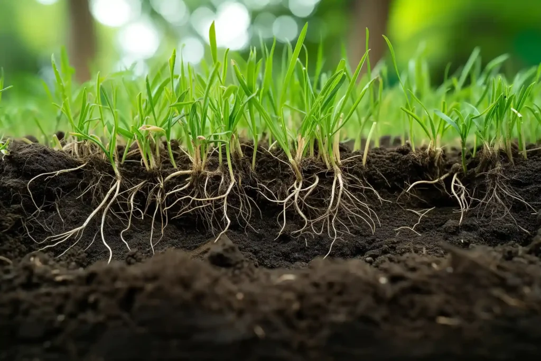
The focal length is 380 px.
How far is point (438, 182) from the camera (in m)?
0.25
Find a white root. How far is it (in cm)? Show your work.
Pixel: (84, 225)
Opposite edges: (40, 250), (120, 182)
Size in pixels = √((120 - 40)² + (250 - 182)²) = 105 px
Physical size ≈ 6.0 cm
Depth = focal length × physical size / size in pixels = 380 × 6.0 / 105 = 21.7 cm
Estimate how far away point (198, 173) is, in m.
0.23
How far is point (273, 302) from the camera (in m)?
0.15
